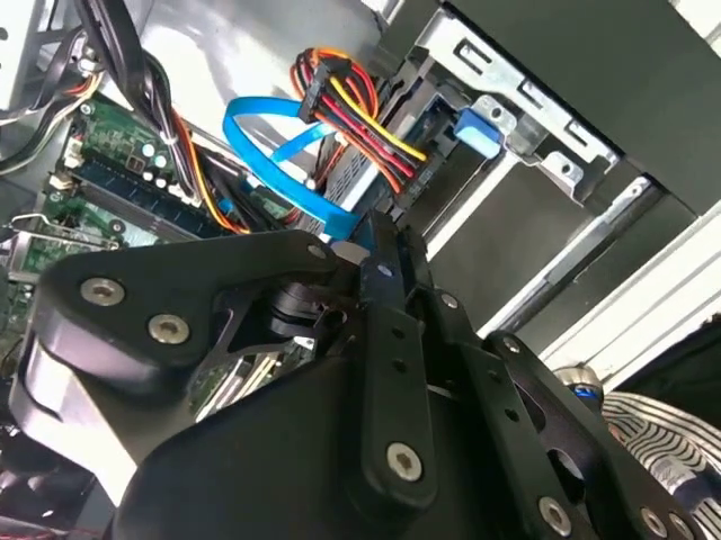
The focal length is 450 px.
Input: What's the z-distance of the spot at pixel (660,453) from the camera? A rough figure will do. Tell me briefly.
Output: Around 671 millimetres.
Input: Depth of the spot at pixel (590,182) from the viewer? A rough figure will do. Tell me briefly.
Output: Depth: 162 millimetres.
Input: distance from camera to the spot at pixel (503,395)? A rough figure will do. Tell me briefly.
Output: I'd estimate 87 millimetres.
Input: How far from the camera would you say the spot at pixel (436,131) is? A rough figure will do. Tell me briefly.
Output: Close to 163 millimetres.
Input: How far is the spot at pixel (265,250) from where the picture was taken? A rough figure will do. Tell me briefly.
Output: About 101 millimetres.
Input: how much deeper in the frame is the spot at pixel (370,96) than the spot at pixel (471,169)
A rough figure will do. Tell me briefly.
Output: Just about 35 millimetres.
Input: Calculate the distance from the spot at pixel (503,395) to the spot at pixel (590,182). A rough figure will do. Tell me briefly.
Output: Estimated: 110 millimetres.
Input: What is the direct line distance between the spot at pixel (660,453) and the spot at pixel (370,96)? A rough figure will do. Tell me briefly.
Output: It's about 745 millimetres.
